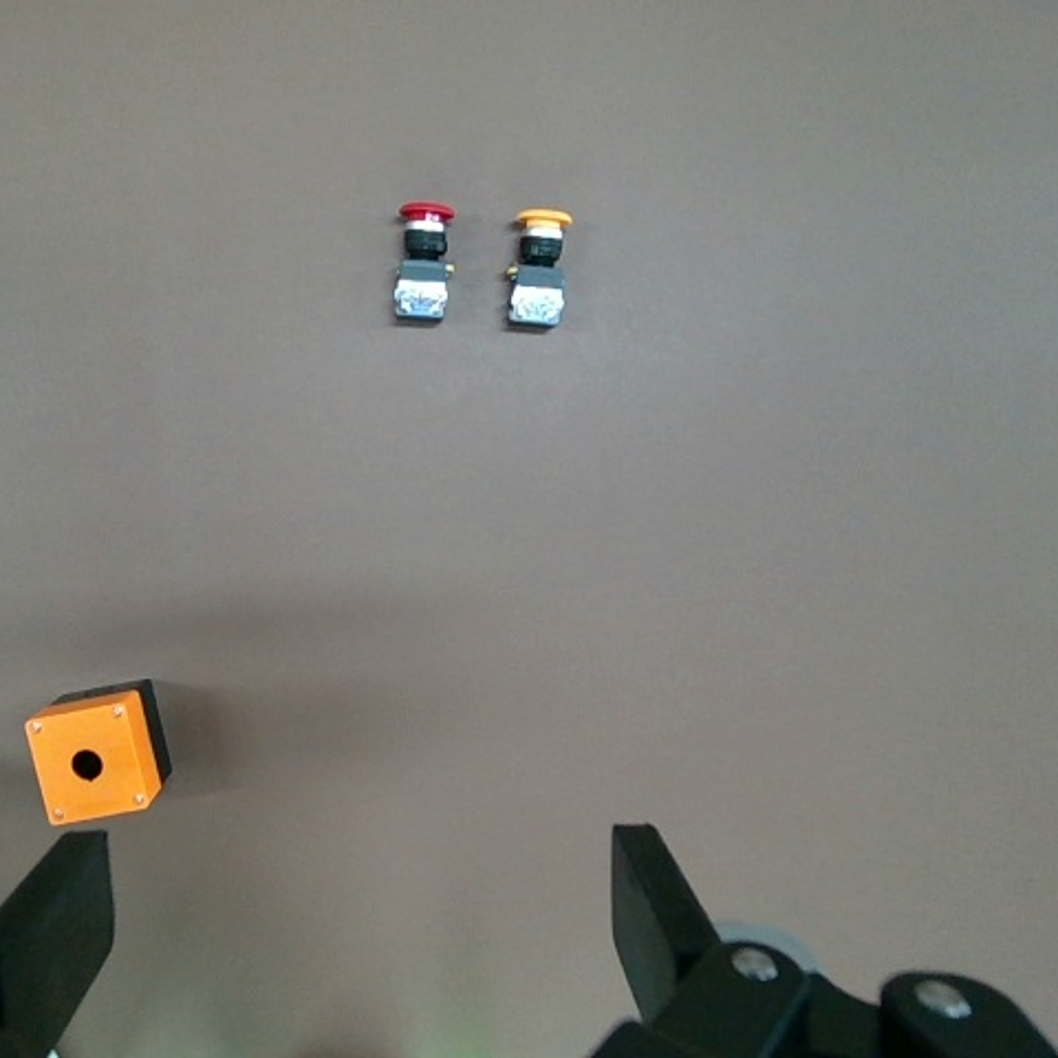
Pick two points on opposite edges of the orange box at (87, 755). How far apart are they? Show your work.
Actual size ≈ 8.9 cm
Edges: (36, 767), (165, 739)
Apparent size = √((165 − 36)² + (767 − 739)²) = 132 px
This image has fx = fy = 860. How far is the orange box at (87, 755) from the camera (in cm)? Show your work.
Depth = focal length × actual size / apparent size = 860 × 8.9 / 132 = 58.0 cm
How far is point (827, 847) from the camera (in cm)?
66.9
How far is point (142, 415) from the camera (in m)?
0.62
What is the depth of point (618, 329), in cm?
62.1
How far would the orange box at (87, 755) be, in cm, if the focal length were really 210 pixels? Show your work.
Depth = focal length × actual size / apparent size = 210 × 8.9 / 132 = 14.2 cm
